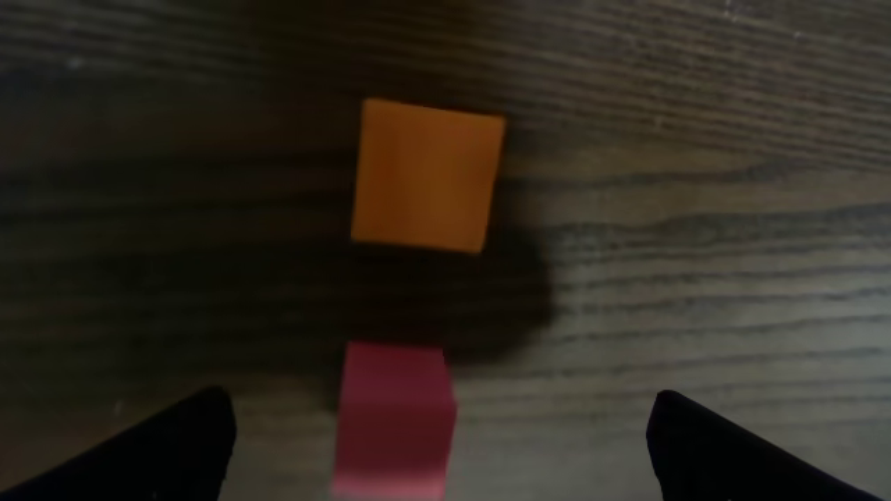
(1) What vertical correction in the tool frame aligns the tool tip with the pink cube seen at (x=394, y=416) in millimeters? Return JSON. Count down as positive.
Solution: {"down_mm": -3}
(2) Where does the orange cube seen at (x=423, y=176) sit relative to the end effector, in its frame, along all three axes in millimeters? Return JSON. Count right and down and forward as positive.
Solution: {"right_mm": -3, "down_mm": -50, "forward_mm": 10}
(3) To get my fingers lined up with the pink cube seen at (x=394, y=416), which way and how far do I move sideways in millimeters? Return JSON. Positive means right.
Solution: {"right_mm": -8}
